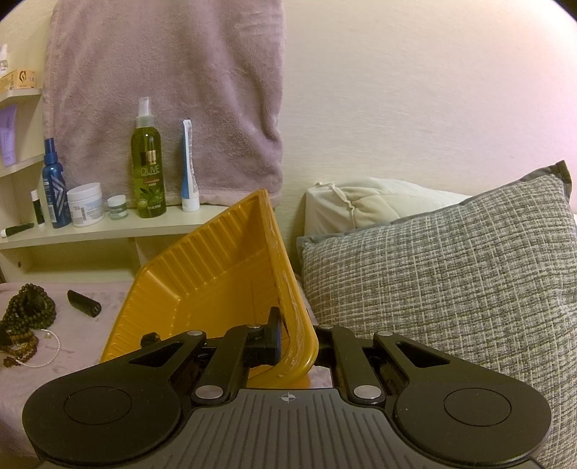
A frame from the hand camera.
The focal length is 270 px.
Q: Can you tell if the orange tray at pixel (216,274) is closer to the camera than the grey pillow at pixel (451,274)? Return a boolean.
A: false
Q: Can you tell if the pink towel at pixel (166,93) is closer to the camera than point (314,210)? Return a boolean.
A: true
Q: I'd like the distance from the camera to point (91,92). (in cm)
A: 28.4 centimeters
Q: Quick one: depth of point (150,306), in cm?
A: 28.1 centimeters
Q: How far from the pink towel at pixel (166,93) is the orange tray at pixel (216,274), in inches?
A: 11.0 inches
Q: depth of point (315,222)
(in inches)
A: 17.8 inches
